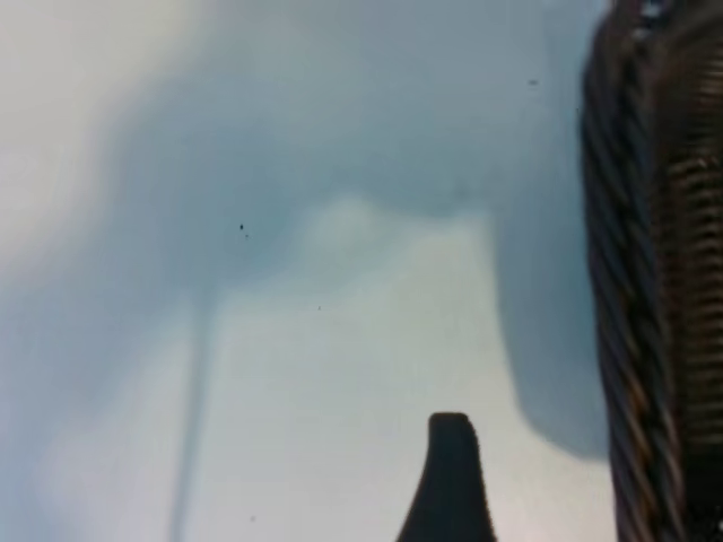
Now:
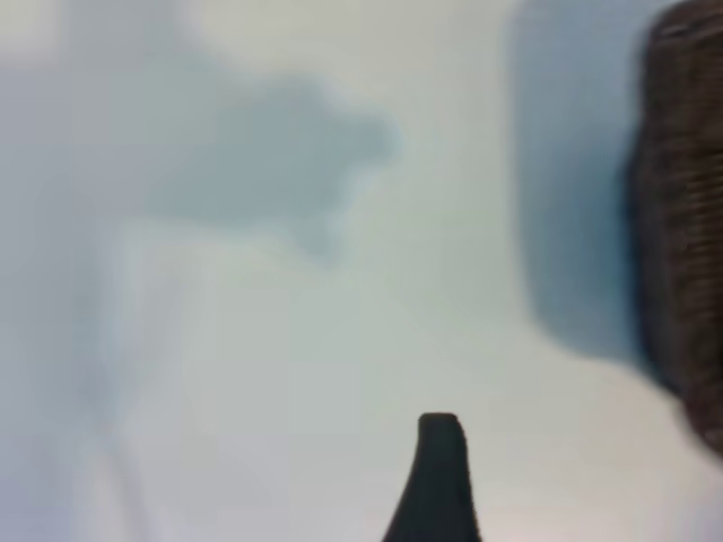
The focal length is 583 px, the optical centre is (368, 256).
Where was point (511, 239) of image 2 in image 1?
out of view
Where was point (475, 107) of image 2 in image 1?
out of view
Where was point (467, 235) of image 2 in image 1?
out of view
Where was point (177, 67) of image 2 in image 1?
out of view
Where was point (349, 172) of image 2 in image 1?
out of view
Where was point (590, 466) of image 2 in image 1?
out of view
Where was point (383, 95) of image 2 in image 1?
out of view
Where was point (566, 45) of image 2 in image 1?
out of view
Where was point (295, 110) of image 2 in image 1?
out of view
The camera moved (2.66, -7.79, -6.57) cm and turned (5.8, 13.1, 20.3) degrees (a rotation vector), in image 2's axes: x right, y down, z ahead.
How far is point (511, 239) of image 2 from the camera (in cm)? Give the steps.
Match in image 1: out of view, so can't triangulate
Estimated depth ≈ 29.7 cm
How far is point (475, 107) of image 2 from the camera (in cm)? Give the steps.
Match in image 1: out of view, so can't triangulate
Estimated depth ≈ 29.5 cm
